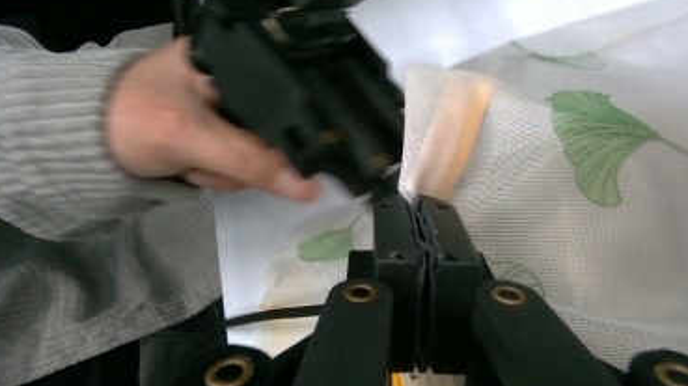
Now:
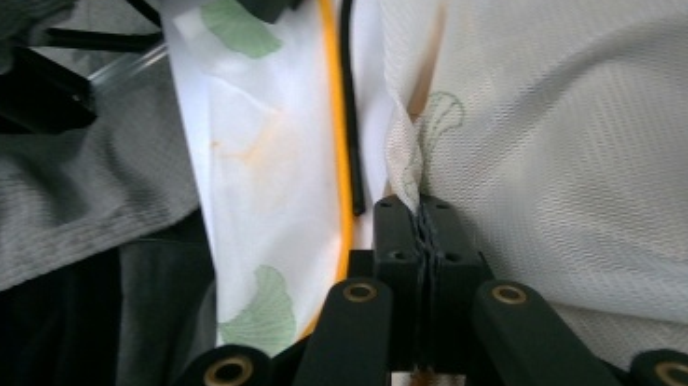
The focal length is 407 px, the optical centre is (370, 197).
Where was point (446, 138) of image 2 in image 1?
hidden
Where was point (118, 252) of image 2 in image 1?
[138, 345]
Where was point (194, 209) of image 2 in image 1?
[208, 305]
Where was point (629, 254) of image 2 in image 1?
out of view
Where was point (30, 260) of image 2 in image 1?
[62, 350]
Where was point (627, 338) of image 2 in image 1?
out of view
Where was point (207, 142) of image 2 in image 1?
[238, 287]
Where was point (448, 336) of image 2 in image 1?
on the gripper
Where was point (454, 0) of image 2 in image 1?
hidden
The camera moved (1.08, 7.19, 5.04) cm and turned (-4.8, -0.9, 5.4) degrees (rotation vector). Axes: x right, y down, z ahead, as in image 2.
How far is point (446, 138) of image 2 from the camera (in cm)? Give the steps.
In image 1: hidden, so can't triangulate
Depth ~ 14.9 cm
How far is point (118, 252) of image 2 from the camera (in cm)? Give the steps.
In image 1: (138, 345)
Lens distortion: small
Corrected for the turn = (138, 345) rotated by (4.8, 0.9, -5.4) degrees = (166, 326)
Disparity in y = 326 - 252 = 74 px
Pixels from centre = 326 - 197 = 129 px
Depth = (focal length * move down - pixels from centre * move ahead) / disparity = (407 * 7.19 - 129 * 5.04) / 74 = (2926.33 - 650.16) / 74 = 2276.17 / 74 = 30.8 cm
